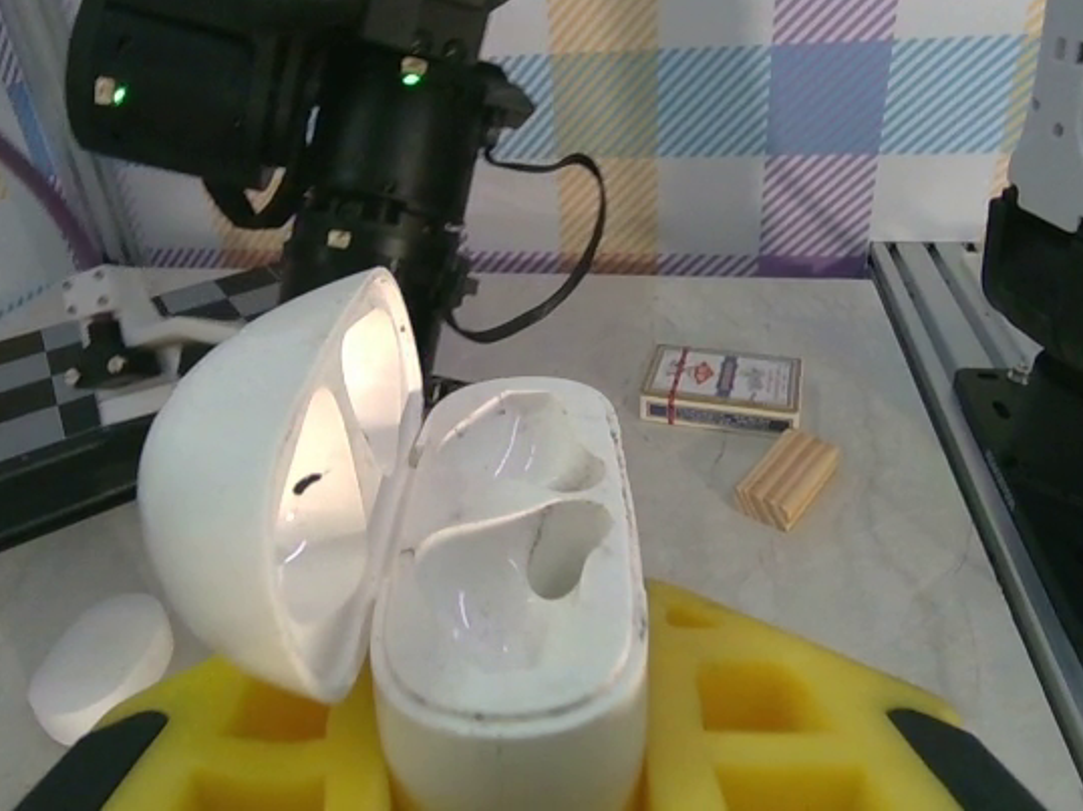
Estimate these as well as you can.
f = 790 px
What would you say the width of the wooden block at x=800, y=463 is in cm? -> 3.1 cm
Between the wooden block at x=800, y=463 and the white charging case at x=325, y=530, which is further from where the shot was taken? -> the wooden block
